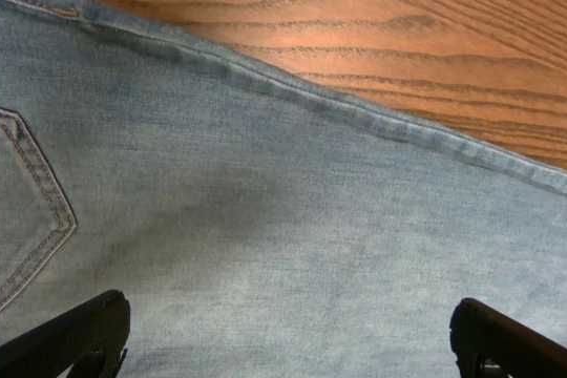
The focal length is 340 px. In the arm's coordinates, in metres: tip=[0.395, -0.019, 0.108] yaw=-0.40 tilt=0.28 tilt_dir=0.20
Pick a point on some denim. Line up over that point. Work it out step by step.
Denim: pixel (272, 211)
Where the gripper would land: (246, 190)
Gap right in the image ≈ 0.016 m
Gap up in the image ≈ -0.015 m
Image right, in the arm's axes = (cos(yaw), sin(yaw)) = (cos(-0.40), sin(-0.40)) = (0.921, -0.389)
Image up, in the arm's axes = (-sin(yaw), cos(yaw)) = (0.389, 0.921)
Move = gap right × image right + gap up × image up = 0.016 × (0.921, -0.389) + (-0.015) × (0.389, 0.921) = (0.009, -0.020) m
New position = tip + move = (0.395, -0.019) + (0.009, -0.020) = (0.404, -0.039) m
Distance to move = √(0.009² + (-0.020)²) = 0.022 m
Lined up before moving (within 0.02 m)? 0.022 ≥ 0.02, so no
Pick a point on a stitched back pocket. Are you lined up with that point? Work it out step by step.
Stitched back pocket: pixel (8, 211)
Where the gripper would land: (246, 190)
Gap right in the image ≈ -0.125 m
Gap up in the image ≈ -0.005 m
Image right, in the arm's axes = (cos(yaw), sin(yaw)) = (cos(-0.40), sin(-0.40)) = (0.921, -0.389)
Image up, in the arm's axes = (-sin(yaw), cos(yaw)) = (0.389, 0.921)
Move = gap right × image right + gap up × image up = -0.125 × (0.921, -0.389) + (-0.005) × (0.389, 0.921) = (-0.117, 0.044) m
New position = tip + move = (0.395, -0.019) + (-0.117, 0.044) = (0.278, 0.025) m
Distance to move = √((-0.117)² + 0.044²) = 0.125 m
Lined up (within 0.02 m)? 0.125 ≥ 0.02, so no
